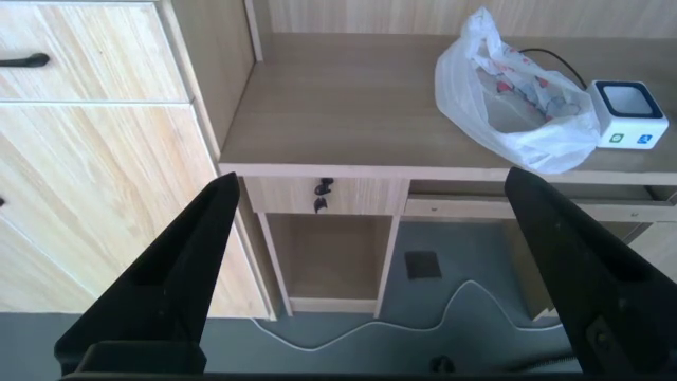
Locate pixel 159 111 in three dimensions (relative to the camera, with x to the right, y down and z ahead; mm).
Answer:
(-231, -113, 452)

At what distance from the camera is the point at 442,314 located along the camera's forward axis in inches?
39.63

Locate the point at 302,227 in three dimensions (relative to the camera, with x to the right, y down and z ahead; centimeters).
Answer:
(-10.2, 8.9, 105.8)

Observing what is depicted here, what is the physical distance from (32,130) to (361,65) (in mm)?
548

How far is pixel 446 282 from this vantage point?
3.499 ft

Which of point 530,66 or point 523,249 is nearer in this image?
point 530,66

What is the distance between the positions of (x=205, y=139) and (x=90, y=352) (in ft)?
1.518

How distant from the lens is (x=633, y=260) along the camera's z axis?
8.3 cm

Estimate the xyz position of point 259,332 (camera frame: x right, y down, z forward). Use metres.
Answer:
(-0.212, 0.378, 0.971)

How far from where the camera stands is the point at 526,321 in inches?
39.38

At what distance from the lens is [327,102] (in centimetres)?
62.0

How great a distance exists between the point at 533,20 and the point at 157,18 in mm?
760

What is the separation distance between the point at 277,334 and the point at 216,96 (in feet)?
2.309

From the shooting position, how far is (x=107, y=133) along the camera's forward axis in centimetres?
47.8

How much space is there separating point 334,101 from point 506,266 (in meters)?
0.826

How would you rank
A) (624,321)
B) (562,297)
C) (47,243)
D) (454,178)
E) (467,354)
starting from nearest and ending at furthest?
(624,321)
(562,297)
(454,178)
(47,243)
(467,354)

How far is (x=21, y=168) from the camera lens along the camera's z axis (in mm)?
527

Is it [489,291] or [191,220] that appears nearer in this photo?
[191,220]

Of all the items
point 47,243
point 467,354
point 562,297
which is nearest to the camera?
point 562,297

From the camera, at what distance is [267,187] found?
57.0 centimetres

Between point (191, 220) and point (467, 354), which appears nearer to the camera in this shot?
point (191, 220)

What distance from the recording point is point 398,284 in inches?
41.74

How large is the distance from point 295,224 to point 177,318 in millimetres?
925
